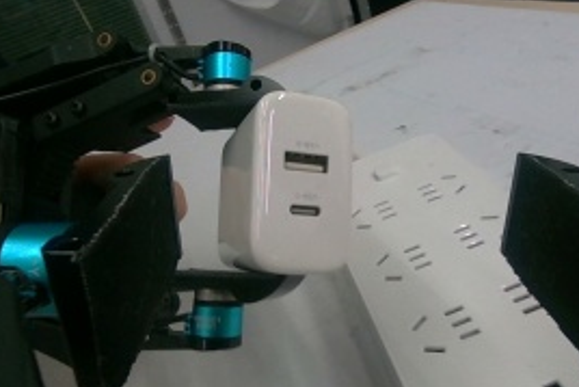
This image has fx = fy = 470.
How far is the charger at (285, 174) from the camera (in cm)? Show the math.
Physical size ~ 4.7 cm
Edge pixels: (281, 273), (290, 94)
Size in pixels = sqrt((290 - 281)**2 + (273 - 94)**2) = 179 px
Depth = focal length * physical size / size in pixels = 470 * 4.7 / 179 = 12.3 cm
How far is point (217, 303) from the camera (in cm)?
13.4
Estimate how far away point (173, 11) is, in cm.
176.8
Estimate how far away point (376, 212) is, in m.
0.249
